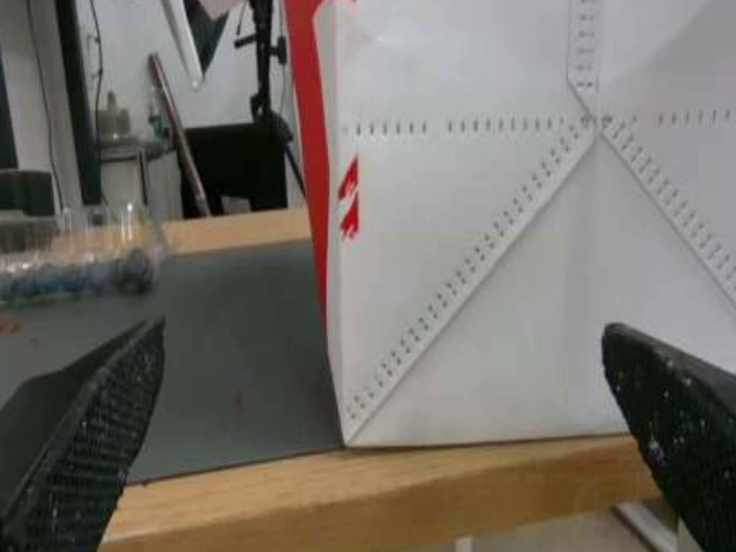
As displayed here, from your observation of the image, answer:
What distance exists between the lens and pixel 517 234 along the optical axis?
19.8 centimetres

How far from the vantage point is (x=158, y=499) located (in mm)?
177

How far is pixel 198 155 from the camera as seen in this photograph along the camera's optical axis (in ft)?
9.019

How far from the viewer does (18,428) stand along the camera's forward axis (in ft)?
0.262

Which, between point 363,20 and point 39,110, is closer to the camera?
point 363,20

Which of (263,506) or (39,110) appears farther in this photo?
(39,110)

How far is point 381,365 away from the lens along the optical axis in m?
0.198

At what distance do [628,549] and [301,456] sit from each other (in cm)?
152.3

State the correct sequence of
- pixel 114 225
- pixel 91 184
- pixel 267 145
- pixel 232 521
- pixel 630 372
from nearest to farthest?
pixel 630 372 < pixel 232 521 < pixel 114 225 < pixel 91 184 < pixel 267 145

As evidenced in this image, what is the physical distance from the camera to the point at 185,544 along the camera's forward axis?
0.540 feet

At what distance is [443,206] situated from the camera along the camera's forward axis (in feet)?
0.632

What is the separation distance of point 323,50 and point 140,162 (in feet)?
6.291

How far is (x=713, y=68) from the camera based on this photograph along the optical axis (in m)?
0.194

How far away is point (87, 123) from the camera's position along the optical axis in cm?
127.7

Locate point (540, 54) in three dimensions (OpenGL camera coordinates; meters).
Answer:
(0.060, 0.058, -0.189)

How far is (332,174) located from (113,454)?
12.0 cm

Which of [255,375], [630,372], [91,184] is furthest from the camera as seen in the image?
[91,184]

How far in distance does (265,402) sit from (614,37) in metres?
0.181

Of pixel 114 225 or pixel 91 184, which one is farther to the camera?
pixel 91 184

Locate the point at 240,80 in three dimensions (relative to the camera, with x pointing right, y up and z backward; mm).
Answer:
(-700, 798, -2828)

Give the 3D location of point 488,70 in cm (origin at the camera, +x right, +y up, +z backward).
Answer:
(4.2, 5.4, -18.8)

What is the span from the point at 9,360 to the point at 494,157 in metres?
0.309

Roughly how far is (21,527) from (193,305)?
33.1cm
